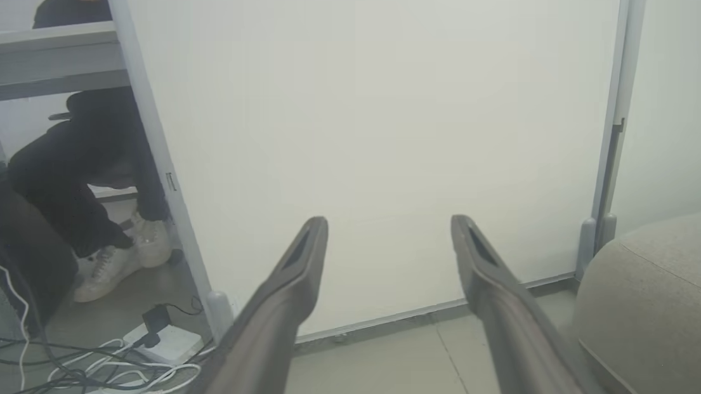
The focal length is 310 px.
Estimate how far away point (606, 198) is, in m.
0.848
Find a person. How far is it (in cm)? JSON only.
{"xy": [84, 169], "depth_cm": 100.6}
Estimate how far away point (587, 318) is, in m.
0.592
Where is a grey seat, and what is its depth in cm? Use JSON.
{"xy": [687, 290], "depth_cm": 42.3}
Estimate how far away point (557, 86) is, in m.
0.692
